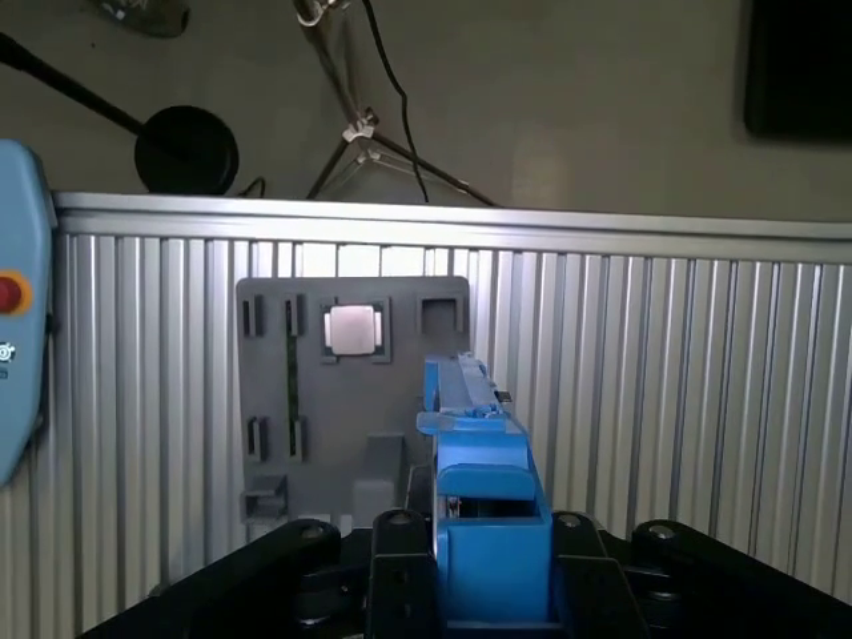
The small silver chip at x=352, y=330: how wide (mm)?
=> 51 millimetres
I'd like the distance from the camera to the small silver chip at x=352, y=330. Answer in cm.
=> 45.3 centimetres
